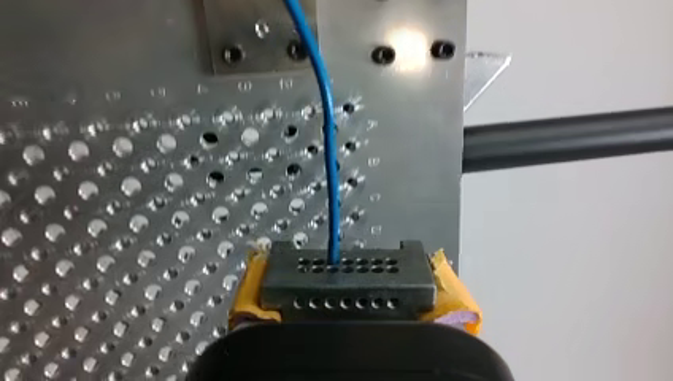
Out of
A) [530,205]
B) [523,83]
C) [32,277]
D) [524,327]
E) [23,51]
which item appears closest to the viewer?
[23,51]

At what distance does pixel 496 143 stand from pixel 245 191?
0.154m

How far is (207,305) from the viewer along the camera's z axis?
263mm

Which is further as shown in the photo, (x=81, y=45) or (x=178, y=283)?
(x=178, y=283)

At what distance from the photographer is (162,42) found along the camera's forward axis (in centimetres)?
21.6

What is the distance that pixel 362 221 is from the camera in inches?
10.29

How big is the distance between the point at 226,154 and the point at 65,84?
0.249 ft

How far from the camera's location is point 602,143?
0.990 ft

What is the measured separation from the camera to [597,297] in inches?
15.65

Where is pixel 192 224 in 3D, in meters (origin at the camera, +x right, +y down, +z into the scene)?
(-0.075, 0.011, 0.246)

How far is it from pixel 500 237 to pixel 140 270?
25.5cm

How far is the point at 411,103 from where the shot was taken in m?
0.244

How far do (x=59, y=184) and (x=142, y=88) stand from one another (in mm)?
62

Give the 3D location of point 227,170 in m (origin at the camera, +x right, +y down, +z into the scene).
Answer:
(-0.056, -0.017, 0.240)

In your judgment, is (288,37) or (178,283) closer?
(288,37)

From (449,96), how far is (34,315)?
243 millimetres

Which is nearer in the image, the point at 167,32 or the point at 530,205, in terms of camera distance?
the point at 167,32

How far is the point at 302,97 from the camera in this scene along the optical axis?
0.234 metres

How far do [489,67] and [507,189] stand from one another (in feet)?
0.383

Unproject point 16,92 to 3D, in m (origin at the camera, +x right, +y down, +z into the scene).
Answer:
(-0.143, -0.049, 0.213)

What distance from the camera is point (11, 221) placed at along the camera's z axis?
23.1cm

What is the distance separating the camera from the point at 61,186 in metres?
0.229

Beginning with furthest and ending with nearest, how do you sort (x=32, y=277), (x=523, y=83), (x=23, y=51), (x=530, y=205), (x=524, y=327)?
(x=524, y=327)
(x=530, y=205)
(x=523, y=83)
(x=32, y=277)
(x=23, y=51)
